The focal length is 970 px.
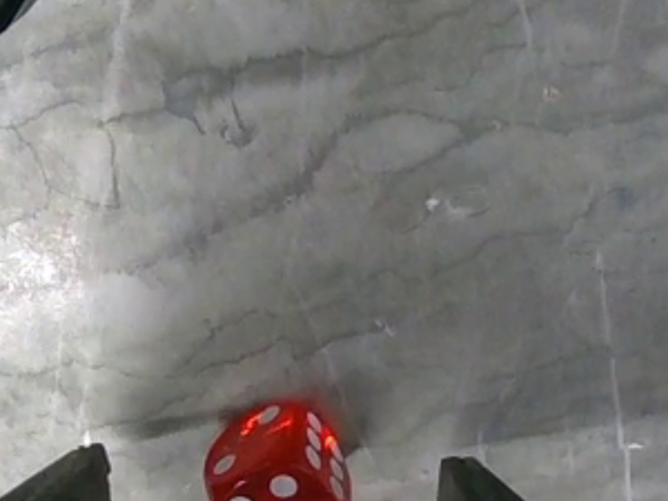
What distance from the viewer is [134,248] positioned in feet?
0.471

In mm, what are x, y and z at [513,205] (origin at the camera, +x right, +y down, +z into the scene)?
(26, -6, 142)

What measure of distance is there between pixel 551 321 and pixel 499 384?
0.043 ft

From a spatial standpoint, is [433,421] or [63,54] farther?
[433,421]

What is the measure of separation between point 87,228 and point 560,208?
0.069 meters

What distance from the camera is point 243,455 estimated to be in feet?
0.473

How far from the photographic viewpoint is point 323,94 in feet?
0.442

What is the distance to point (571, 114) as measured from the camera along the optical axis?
13.7 centimetres

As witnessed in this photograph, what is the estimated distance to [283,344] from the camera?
0.151m

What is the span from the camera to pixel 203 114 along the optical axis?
136 mm

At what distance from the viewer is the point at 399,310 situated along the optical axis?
0.148 meters

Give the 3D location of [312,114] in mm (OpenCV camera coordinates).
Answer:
(-3, -18, 136)

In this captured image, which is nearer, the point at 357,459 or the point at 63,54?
the point at 63,54

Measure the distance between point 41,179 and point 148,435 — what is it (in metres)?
0.046

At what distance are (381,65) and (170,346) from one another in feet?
0.177

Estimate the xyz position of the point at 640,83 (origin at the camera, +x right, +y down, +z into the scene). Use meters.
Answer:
(0.041, -0.022, 0.135)

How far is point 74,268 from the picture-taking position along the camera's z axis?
0.145m

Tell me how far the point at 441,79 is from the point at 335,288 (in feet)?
0.114

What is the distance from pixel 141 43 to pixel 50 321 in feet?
0.150

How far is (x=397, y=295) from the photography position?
14.7 cm
